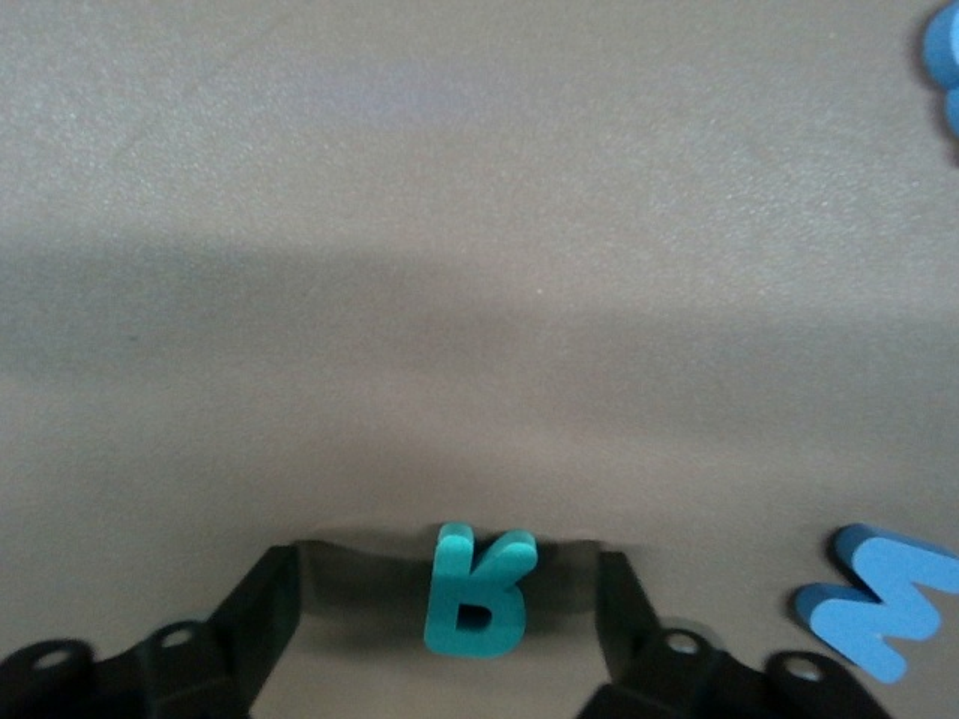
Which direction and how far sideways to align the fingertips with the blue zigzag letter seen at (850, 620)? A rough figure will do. 10 centimeters to the right
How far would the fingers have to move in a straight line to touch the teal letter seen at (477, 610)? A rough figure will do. Approximately 2 centimeters
